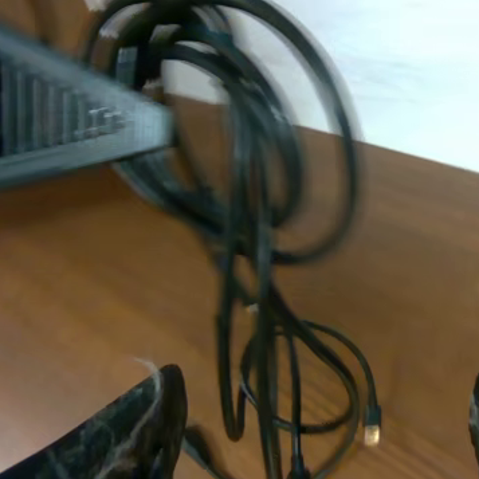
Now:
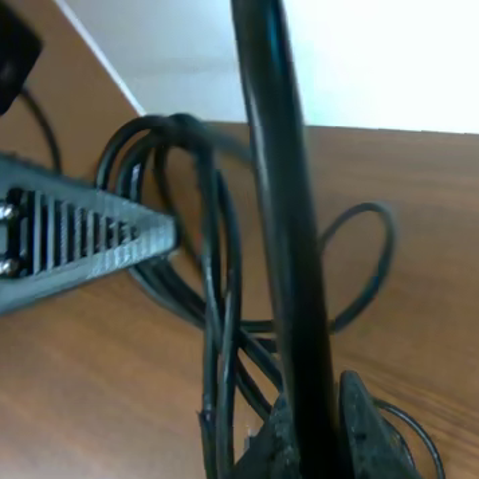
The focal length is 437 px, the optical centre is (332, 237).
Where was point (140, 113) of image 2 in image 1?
hidden
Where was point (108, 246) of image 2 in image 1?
moved
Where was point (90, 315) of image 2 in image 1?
[38, 269]
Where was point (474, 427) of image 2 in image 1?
[408, 447]
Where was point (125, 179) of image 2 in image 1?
moved
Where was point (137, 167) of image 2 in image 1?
moved
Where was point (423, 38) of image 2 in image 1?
[429, 66]
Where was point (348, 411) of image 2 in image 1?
on the gripper
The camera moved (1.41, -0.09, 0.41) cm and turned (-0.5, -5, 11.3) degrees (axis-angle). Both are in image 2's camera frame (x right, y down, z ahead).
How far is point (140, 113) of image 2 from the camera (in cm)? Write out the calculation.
Match in image 1: hidden, so can't triangulate
Depth by eye ≈ 105.5 cm
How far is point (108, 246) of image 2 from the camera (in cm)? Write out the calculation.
Match in image 1: it moved, so can't triangulate
Depth by eye ≈ 18.3 cm
